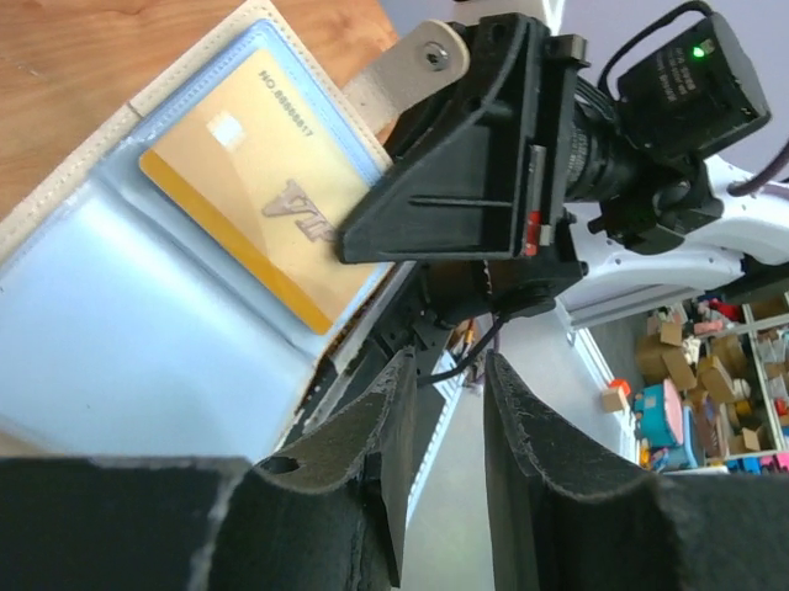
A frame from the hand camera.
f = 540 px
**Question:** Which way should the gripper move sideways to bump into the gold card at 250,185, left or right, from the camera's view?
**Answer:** left

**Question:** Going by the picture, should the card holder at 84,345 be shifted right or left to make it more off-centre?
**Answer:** left

